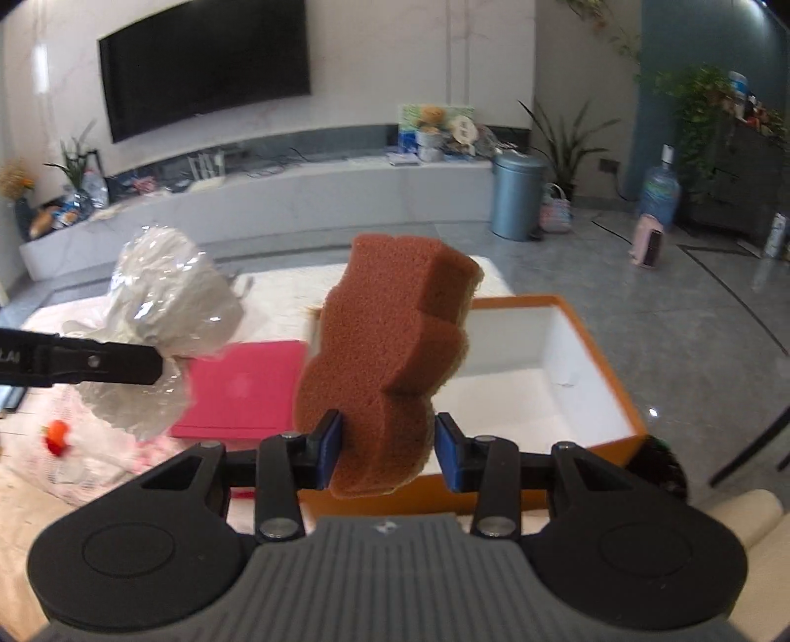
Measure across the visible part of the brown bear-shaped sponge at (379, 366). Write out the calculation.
True size ≈ 5.1 cm
Edge pixels: (319, 348), (443, 385)
Size in pixels = sqrt((443 - 319)^2 + (385 - 348)^2) = 129 px
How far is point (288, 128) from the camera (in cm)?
166.5
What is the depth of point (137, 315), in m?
0.140
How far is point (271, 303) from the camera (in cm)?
60.4
